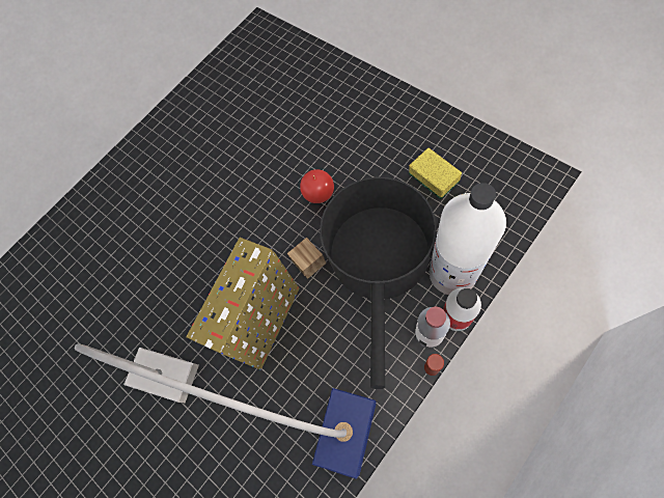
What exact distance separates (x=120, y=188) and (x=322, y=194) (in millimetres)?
478

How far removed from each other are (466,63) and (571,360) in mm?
1205

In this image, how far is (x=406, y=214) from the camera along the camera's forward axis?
0.886 m

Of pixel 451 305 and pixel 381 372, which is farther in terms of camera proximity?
pixel 451 305

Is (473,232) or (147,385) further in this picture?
(147,385)

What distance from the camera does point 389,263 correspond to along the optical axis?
33.69 inches

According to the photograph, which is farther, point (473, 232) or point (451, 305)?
point (451, 305)

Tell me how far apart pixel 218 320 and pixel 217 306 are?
2.0cm

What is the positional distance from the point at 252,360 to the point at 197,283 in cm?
22.9

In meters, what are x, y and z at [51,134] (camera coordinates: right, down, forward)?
(-1.246, -0.509, 1.972)

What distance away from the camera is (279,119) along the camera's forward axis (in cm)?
102.1

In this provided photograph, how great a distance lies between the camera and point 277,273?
0.726m

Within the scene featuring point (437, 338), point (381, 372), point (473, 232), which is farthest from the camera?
point (437, 338)

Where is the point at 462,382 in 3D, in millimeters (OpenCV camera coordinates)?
(403, 412, 1374)

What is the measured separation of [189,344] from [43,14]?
2335 millimetres

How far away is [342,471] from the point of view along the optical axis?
672mm

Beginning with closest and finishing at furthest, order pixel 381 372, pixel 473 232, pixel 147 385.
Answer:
pixel 473 232, pixel 381 372, pixel 147 385

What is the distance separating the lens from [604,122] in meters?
1.637

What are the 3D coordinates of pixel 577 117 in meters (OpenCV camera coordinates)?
(0.917, -0.490, 1.660)

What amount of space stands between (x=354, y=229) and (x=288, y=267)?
5.92 inches

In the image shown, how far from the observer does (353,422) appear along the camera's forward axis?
27.39 inches

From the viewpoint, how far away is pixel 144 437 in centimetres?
79.9

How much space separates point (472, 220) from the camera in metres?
0.577
